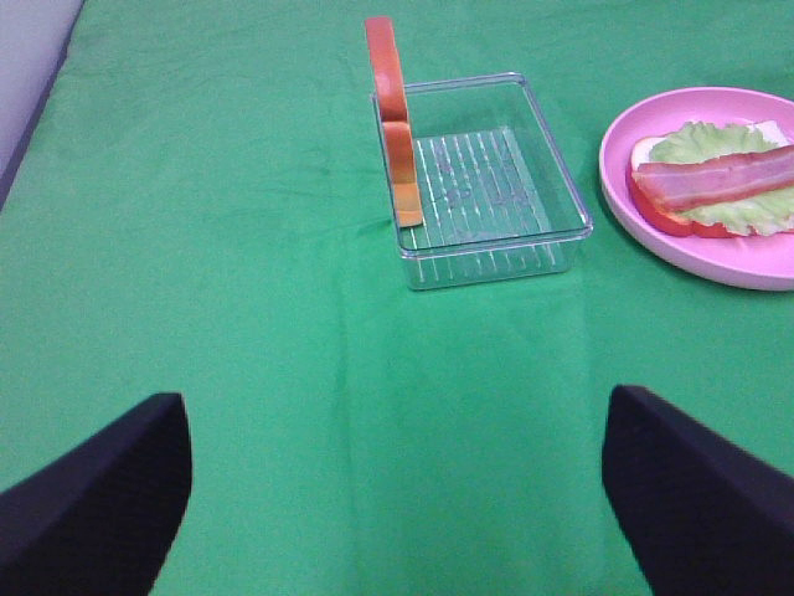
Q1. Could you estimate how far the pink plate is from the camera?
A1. About 44.0 centimeters.

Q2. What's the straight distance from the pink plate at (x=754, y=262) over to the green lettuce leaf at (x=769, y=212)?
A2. Around 3.7 centimeters, point to point.

